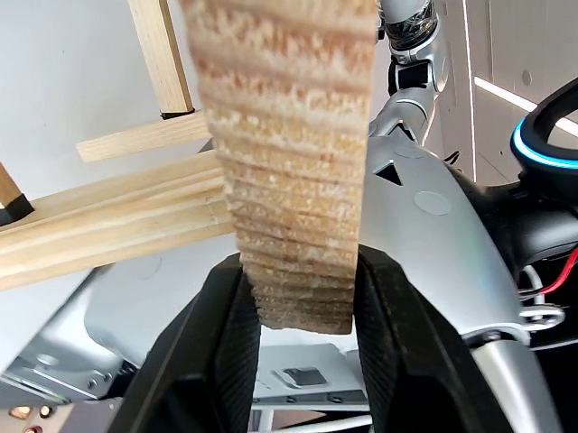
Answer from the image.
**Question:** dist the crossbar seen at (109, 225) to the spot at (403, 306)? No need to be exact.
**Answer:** about 11 centimeters

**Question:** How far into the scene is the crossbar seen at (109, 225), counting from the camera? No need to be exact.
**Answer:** about 11 centimeters

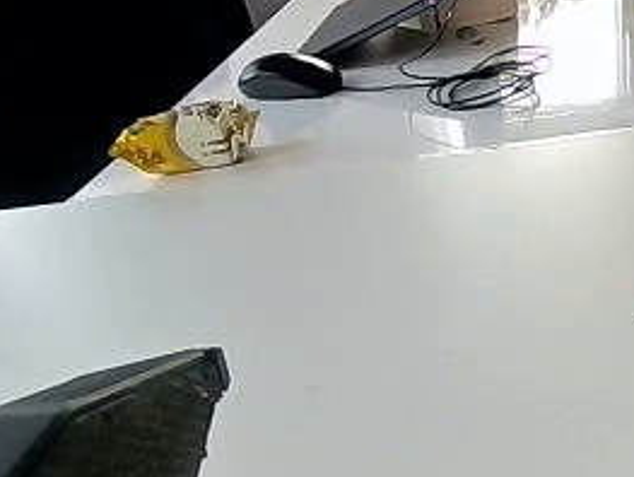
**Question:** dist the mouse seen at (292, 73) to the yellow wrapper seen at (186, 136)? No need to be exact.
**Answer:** about 16 centimeters

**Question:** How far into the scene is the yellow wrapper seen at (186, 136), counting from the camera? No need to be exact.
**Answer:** about 57 centimeters

